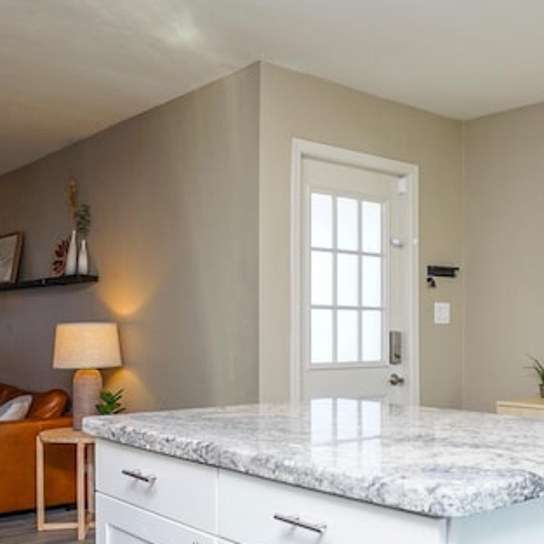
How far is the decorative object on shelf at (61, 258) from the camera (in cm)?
525.0
